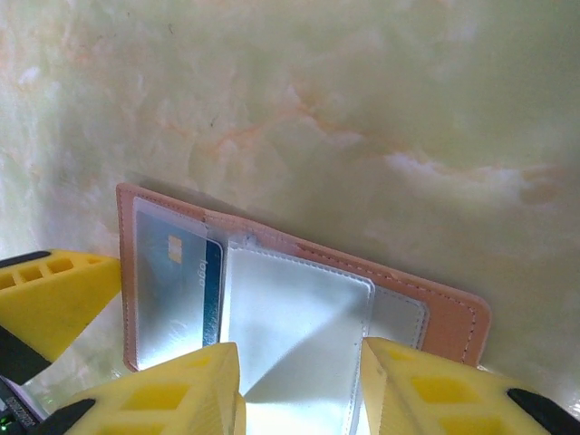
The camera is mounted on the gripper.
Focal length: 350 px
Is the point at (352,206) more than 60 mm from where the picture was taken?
yes
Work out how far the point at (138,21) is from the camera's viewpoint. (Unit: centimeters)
15 cm
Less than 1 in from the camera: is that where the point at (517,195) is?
no
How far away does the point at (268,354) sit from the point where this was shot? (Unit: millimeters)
130 mm
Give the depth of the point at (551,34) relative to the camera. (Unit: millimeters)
76 mm
